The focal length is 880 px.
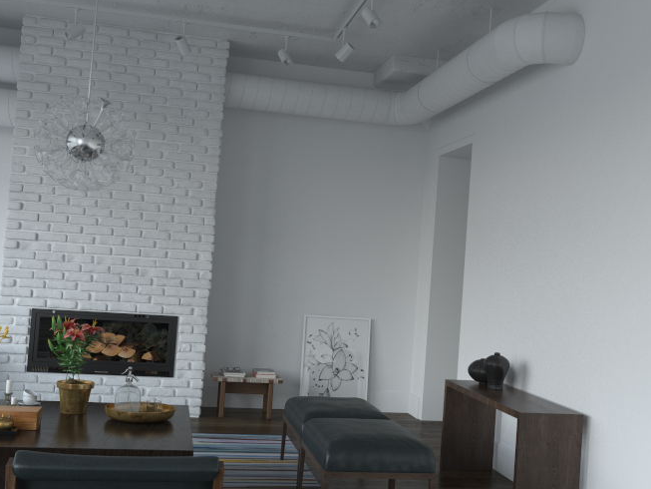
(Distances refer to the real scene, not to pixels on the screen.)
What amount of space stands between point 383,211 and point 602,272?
3802 mm

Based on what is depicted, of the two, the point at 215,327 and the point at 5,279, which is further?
the point at 215,327

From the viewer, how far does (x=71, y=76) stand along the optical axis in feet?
24.4

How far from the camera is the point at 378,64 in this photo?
8077 mm

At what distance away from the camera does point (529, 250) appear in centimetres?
585

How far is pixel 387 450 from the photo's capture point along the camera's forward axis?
449 cm

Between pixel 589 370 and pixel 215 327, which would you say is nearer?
pixel 589 370

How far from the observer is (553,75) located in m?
5.67

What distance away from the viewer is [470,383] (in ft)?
19.4

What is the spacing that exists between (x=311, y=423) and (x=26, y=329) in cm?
326

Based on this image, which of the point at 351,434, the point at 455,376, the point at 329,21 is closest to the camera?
the point at 351,434

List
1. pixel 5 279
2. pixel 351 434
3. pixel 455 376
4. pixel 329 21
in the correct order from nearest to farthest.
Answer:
pixel 351 434 < pixel 329 21 < pixel 5 279 < pixel 455 376

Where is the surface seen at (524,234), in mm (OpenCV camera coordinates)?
(1359, -71, 5951)

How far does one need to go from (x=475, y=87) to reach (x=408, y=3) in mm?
754

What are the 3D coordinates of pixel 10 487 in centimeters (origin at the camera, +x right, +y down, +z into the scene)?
(-95, 74, 276)

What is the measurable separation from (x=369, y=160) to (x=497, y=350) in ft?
9.14

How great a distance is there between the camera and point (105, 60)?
24.5ft

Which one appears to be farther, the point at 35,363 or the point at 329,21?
the point at 35,363

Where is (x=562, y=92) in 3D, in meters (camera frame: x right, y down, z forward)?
(1.50, -0.96, 5.51)

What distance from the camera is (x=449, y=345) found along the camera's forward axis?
8132mm

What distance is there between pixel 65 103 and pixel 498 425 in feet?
11.7

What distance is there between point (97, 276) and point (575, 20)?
433 centimetres

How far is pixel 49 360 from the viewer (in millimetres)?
7367
